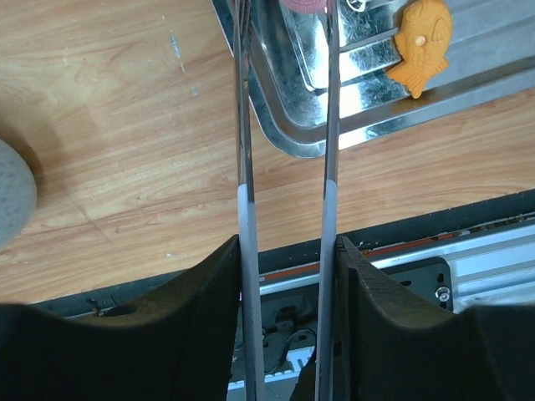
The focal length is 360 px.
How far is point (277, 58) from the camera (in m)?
0.25
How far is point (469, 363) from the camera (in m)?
0.03
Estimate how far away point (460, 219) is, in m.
0.34
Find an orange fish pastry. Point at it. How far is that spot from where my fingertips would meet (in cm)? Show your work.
Where the fingertips would meet: at (290, 245), depth ≈ 14.9 cm
Orange fish pastry: at (422, 39), depth ≈ 23.5 cm
Ahead = object depth - fingertip depth = 23.5 - 14.9 = 8.6 cm
Right of the fingertips ≈ 8.3 cm
Down from the fingertips ≈ -12.4 cm
Total distance = √(ahead² + right² + down²) = √(8.6² + 8.3² + (-12.4)²) = 17.2 cm
